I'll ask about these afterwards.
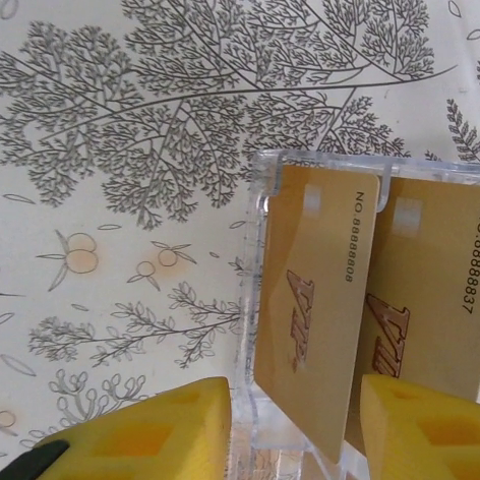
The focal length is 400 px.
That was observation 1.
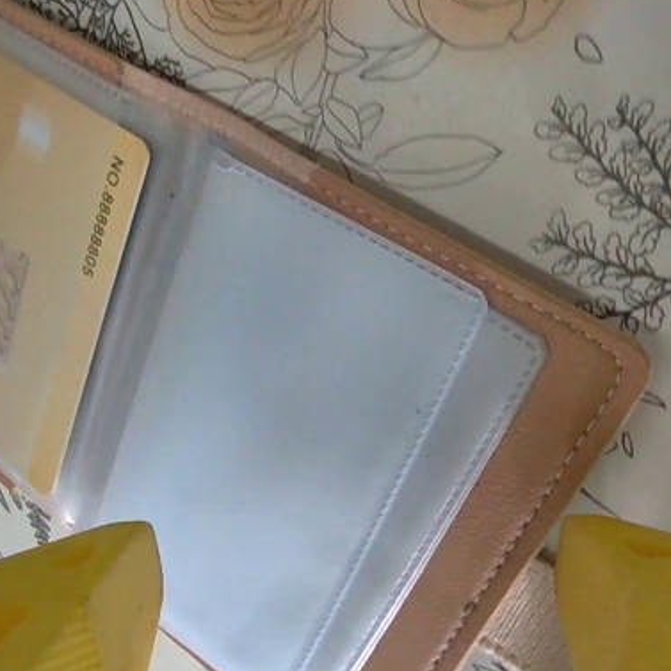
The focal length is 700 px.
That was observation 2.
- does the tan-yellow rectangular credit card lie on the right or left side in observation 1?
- right
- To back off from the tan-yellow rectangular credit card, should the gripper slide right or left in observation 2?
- right
